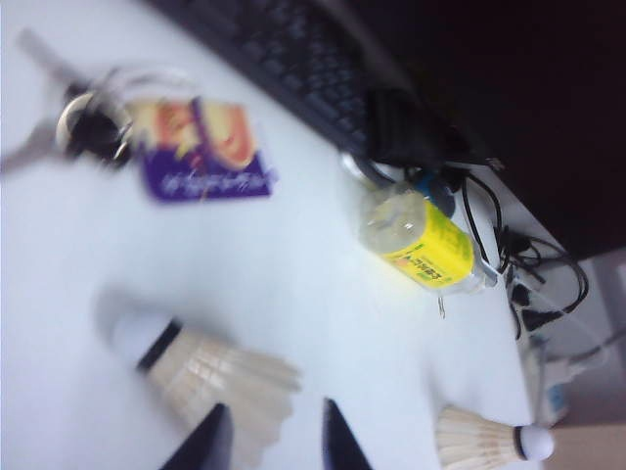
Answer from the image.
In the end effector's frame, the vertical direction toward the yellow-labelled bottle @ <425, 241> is down.
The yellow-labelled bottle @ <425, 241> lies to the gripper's right.
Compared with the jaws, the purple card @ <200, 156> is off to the left.
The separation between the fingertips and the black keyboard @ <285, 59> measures 30.1 cm.
